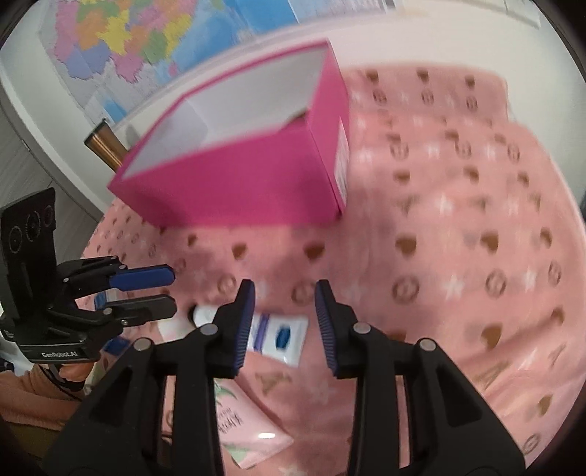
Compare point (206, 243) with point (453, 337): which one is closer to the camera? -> Point (453, 337)
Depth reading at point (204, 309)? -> 169 mm
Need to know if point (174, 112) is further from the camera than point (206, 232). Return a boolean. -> True
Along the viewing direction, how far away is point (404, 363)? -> 62 mm
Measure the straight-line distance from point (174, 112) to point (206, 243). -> 269 mm
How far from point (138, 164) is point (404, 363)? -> 379 mm
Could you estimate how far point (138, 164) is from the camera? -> 285 mm
